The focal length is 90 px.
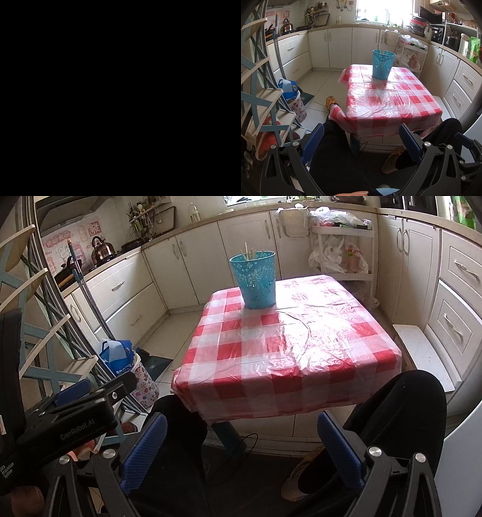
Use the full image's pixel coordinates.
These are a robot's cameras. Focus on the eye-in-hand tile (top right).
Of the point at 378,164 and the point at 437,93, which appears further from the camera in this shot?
the point at 437,93

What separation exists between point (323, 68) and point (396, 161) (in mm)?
1623

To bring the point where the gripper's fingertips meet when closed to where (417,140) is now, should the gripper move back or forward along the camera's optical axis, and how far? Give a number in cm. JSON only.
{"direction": "back", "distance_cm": 6.0}

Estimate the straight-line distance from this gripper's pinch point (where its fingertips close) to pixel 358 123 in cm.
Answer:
19.7

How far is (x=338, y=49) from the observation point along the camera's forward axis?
1.23 m

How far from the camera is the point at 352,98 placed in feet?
1.28

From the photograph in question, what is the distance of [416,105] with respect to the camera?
38.7cm

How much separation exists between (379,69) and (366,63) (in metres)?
0.91

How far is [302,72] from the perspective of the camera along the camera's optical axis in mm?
1239

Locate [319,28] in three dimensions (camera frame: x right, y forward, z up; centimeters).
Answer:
(-61.7, 100.0, 104.7)

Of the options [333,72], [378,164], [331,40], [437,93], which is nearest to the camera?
[378,164]

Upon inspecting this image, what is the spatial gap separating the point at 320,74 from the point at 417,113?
1495 millimetres

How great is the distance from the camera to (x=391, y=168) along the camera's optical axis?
0.41 m

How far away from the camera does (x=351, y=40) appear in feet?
3.68

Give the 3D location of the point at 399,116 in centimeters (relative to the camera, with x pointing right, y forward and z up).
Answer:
(14.8, 33.3, -7.1)

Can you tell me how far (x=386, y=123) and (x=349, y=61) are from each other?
124.0 cm

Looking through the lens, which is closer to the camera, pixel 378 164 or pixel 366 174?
pixel 366 174

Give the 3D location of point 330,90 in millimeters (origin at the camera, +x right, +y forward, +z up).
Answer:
(-392, 1136, 98)

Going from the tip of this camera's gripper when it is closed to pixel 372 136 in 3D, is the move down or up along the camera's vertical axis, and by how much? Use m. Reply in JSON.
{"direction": "down", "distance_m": 0.131}

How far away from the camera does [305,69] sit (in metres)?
1.30

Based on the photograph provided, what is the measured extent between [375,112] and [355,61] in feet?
3.87

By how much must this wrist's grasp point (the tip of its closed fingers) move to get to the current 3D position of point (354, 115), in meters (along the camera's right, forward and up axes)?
(-0.022, 0.193, -0.026)

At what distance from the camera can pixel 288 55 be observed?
2.771 ft

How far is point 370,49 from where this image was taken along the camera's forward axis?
117.2 cm

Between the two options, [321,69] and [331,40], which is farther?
[321,69]

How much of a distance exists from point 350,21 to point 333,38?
63.6cm

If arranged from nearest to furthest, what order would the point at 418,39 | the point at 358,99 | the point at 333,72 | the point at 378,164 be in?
the point at 358,99 < the point at 378,164 < the point at 418,39 < the point at 333,72
